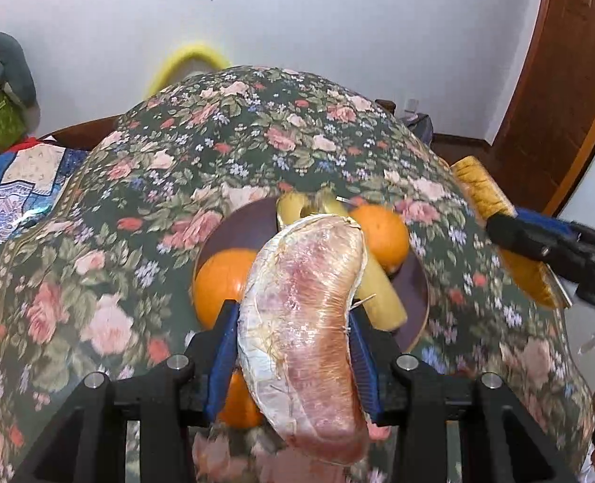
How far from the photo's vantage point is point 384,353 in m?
0.083

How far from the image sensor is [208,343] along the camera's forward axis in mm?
87

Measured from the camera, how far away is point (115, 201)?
284 mm

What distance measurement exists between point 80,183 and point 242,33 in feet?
3.637

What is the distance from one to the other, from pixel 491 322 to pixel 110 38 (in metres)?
1.572

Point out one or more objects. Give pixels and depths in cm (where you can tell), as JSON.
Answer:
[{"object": "wooden door", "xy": [577, 71]}, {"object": "small orange", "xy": [237, 399], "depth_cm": 14.7}, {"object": "plastic-wrapped pomelo wedge", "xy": [308, 331], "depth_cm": 9.8}, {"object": "dark round plate", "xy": [417, 288], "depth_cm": 23.1}]

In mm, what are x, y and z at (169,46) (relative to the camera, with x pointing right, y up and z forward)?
(-582, 882, 1009)

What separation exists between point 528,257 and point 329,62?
58.44 inches

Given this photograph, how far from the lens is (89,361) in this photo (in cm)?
15.6

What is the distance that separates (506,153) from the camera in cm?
170.9

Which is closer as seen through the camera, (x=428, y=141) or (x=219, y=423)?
(x=219, y=423)

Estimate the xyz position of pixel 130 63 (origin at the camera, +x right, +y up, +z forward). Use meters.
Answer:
(-0.778, 0.821, 0.998)

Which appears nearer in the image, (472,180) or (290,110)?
(472,180)

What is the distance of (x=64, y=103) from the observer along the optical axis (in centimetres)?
99.1

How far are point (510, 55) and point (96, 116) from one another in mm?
2654

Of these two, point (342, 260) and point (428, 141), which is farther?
point (428, 141)

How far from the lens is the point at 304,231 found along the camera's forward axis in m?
0.118

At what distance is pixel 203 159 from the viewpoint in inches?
14.51
